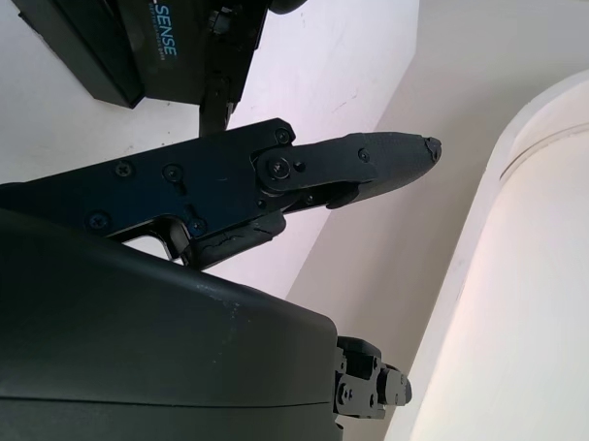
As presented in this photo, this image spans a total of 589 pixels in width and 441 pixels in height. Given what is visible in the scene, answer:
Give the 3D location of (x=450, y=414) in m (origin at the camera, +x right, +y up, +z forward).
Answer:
(0.295, -0.366, 0.701)

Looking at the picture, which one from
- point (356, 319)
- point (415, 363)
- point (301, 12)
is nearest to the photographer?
point (301, 12)

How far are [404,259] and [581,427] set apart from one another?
0.452m

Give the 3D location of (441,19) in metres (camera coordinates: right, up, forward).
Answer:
(0.445, 0.607, 1.134)

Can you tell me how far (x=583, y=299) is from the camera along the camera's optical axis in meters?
0.758

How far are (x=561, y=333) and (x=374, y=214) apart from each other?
0.465 m

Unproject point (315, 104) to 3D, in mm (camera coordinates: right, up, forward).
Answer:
(30, 161, 527)

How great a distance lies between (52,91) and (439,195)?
35.60 inches

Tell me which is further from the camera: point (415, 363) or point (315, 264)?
point (315, 264)

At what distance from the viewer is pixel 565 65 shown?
3.260 feet

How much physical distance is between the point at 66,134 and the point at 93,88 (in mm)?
34

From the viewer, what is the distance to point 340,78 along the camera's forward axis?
572mm

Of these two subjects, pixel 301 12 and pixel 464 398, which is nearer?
pixel 301 12

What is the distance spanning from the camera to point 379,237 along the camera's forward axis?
0.942m

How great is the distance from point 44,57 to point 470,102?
1.054 m

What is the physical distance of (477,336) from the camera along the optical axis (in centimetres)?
75.8

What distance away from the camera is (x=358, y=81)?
0.637 m

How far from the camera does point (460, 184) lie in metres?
0.969

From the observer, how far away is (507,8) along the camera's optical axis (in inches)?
43.75

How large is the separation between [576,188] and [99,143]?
1.031m

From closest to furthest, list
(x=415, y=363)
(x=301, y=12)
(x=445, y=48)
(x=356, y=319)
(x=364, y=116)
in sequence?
(x=301, y=12) → (x=415, y=363) → (x=364, y=116) → (x=356, y=319) → (x=445, y=48)

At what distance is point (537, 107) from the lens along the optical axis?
0.858 m

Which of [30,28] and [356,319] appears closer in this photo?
[30,28]
